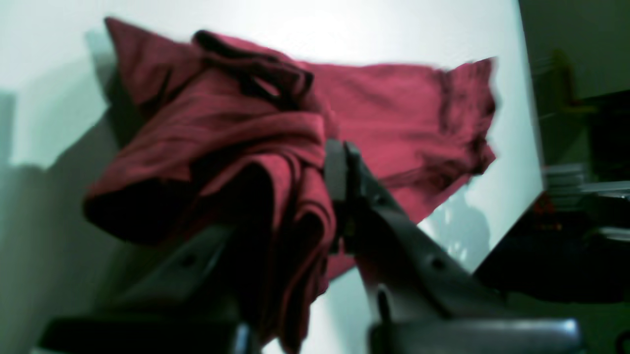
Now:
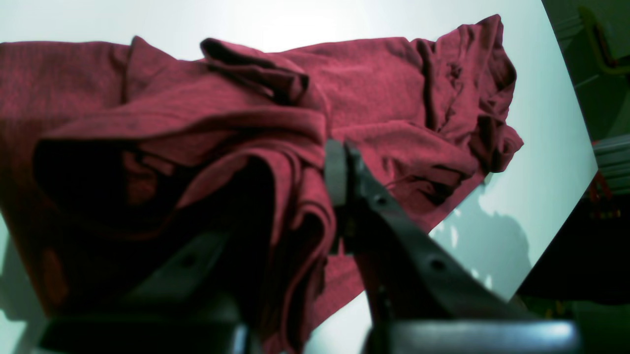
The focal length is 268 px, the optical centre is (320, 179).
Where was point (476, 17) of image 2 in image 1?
[473, 56]
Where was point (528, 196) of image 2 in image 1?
[494, 199]
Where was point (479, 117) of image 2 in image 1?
[471, 132]
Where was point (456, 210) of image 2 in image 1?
[446, 202]
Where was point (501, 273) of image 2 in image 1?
[472, 250]
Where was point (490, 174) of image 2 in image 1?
[471, 177]
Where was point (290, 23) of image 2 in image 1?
[364, 45]
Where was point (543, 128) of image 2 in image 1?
[509, 149]
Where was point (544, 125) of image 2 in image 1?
[509, 147]
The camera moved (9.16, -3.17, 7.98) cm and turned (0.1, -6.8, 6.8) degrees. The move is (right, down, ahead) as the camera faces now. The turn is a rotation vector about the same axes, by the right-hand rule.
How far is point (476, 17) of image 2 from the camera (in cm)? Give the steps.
Match in image 1: (473, 56)
Lens distortion: small
Corrected for the turn = (473, 56) rotated by (-0.1, 6.8, -6.8) degrees = (501, 27)
Parallax in x = 501 − 476 = 25 px
Pixels from centre = 501 − 320 = 181 px
Depth = (focal length × move right − pixels from centre × move ahead) ÷ parallax = (268 × 9.16 − 181 × 7.98) ÷ 25 = (2454.88 − 1444.38) ÷ 25 = 1010.5 ÷ 25 = 40.4 cm
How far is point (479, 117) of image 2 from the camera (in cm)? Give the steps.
Match in image 1: (471, 132)
Lens distortion: small
Corrected for the turn = (471, 132) rotated by (-0.1, 6.8, -6.8) degrees = (509, 108)
Parallax in x = 509 − 479 = 30 px
Pixels from centre = 509 − 320 = 189 px
Depth = (focal length × move right − pixels from centre × move ahead) ÷ parallax = (268 × 9.16 − 189 × 7.98) ÷ 30 = (2454.88 − 1508.22) ÷ 30 = 946.66 ÷ 30 = 31.6 cm
